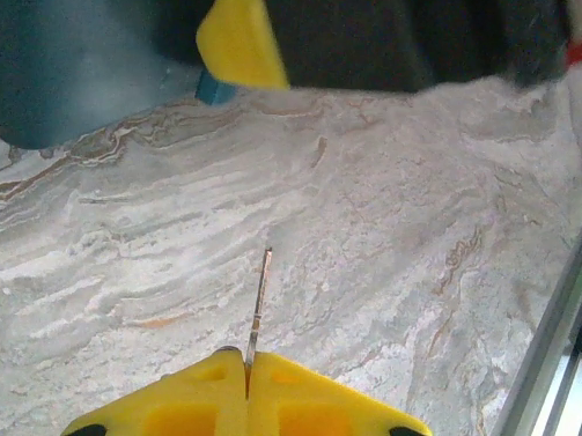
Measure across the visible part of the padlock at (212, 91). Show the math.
True size ≈ 1.3 cm
Opposite edges: (197, 82), (228, 100)
Size in the image = √((228 − 197)² + (100 − 82)²) = 36 px
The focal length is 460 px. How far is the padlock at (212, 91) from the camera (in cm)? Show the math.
Distance from the camera = focal length × true size / size in the image = 460 × 1.3 / 36 = 16.6 cm
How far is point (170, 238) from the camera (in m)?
0.204
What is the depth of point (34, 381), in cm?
16.2
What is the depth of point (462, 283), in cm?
29.6
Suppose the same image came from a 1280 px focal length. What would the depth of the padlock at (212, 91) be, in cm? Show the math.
Distance from the camera = focal length × true size / size in the image = 1280 × 1.3 / 36 = 46.2 cm
